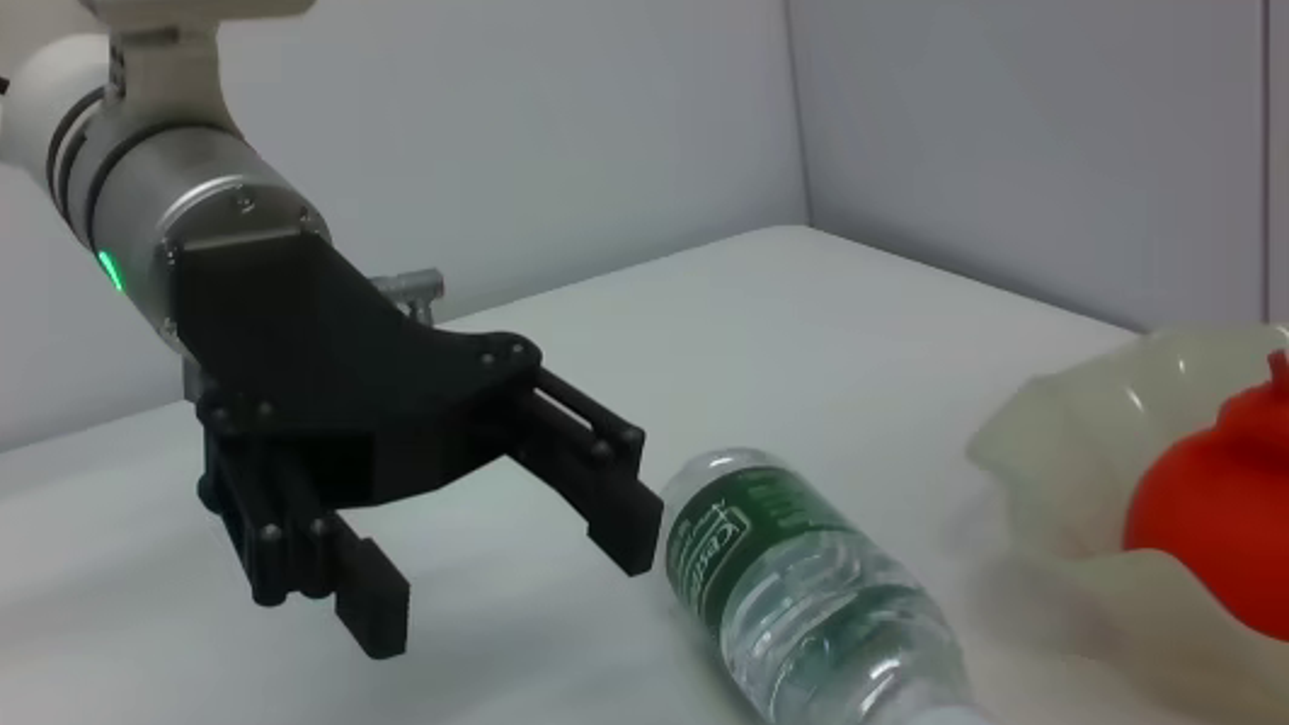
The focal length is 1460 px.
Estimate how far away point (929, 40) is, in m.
0.782
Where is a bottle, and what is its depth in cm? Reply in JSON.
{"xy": [815, 626], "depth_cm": 41.0}
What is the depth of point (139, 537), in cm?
68.8
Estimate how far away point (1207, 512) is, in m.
0.436
